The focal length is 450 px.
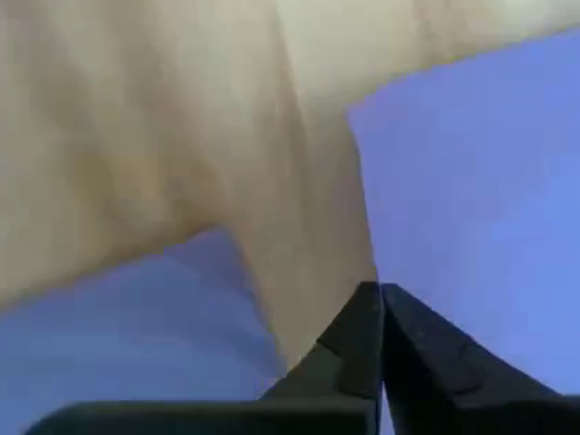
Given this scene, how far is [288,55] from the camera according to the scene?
0.412ft

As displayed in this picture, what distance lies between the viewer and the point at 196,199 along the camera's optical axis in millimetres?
124

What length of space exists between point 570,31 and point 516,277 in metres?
0.096

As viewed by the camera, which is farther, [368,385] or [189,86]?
[189,86]

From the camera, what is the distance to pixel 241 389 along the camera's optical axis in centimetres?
13.7

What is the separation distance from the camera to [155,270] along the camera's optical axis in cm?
12.2

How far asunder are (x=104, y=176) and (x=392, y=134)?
3.26 inches

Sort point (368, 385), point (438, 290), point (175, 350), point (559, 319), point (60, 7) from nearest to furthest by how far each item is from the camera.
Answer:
point (368, 385) → point (60, 7) → point (175, 350) → point (438, 290) → point (559, 319)

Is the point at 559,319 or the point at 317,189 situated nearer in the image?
the point at 317,189

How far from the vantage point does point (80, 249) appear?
11.6 centimetres

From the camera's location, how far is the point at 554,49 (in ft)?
0.525

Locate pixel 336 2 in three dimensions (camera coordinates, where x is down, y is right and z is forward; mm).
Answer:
(-60, 13, 128)

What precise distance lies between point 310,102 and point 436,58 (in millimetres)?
46

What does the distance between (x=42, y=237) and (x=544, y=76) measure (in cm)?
16.9

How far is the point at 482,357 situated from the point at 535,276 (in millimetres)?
132

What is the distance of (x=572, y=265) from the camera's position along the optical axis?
0.185 meters

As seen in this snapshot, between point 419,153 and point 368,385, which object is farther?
point 419,153

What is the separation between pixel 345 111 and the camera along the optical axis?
135 mm

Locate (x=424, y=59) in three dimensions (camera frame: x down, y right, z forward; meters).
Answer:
(-0.050, 0.042, 0.141)

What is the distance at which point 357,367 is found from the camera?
2.56 inches

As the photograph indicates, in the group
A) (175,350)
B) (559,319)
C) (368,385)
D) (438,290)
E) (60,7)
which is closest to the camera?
(368,385)

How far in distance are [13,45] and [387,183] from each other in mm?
102

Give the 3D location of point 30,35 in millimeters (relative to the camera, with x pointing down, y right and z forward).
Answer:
(-39, -55, 105)
